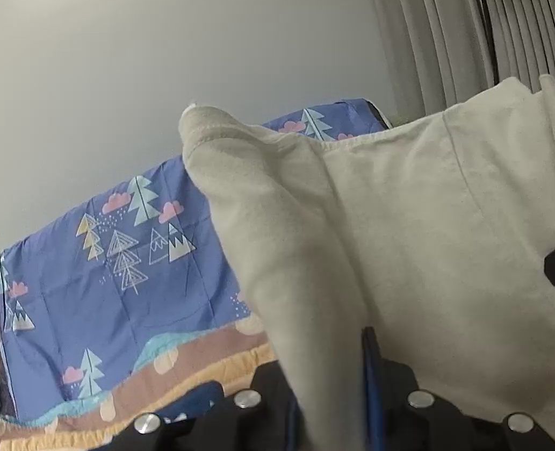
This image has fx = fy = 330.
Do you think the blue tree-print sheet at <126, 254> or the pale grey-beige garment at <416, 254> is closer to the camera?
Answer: pale grey-beige garment
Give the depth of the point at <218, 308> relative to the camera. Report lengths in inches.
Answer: 33.8
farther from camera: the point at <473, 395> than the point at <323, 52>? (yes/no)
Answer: no
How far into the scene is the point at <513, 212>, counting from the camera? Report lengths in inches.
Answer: 5.2
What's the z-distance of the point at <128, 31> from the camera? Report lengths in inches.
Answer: 37.2
